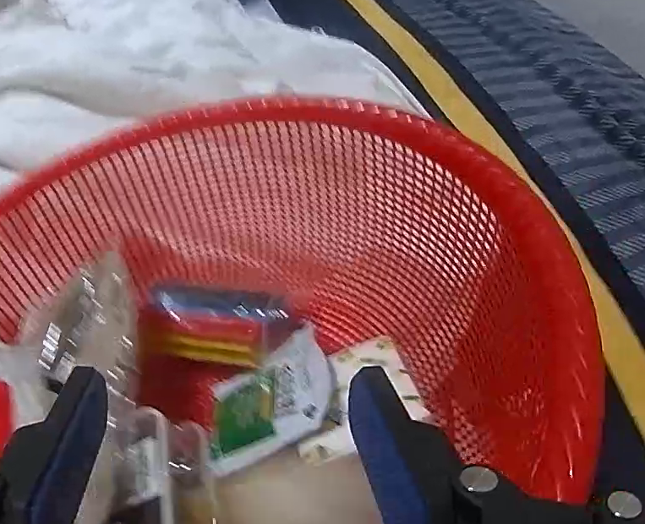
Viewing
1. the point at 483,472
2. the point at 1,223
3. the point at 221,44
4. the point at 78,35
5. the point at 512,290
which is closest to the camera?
the point at 483,472

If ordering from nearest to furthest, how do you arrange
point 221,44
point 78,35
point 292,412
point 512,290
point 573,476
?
point 573,476 < point 512,290 < point 292,412 < point 78,35 < point 221,44

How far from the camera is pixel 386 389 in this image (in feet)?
0.36

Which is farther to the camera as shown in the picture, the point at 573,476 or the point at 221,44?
the point at 221,44

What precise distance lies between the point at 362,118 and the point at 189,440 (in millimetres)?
166

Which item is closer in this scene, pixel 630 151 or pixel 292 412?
pixel 292 412

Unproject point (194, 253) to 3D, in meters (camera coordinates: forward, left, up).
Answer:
(0.299, 0.075, 0.005)

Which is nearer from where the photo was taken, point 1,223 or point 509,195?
point 509,195

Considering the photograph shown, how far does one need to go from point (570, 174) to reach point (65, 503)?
1.806ft

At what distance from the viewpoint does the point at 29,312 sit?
0.874ft

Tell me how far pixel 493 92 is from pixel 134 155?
484mm

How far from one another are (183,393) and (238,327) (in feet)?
0.15

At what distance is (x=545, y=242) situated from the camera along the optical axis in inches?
6.21

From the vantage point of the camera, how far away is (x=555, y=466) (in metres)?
0.11

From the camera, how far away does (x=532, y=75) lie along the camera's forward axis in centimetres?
63.3

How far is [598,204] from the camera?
48.1 centimetres

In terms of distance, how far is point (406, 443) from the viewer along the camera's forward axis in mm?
91

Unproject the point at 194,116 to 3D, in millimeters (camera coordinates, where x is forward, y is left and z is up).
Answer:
(283, 72, 84)

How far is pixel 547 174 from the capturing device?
513mm

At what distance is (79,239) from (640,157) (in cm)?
58.3

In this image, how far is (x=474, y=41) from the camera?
0.69 metres

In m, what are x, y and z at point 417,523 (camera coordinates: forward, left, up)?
(0.076, -0.017, -0.042)

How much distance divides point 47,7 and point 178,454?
708 millimetres
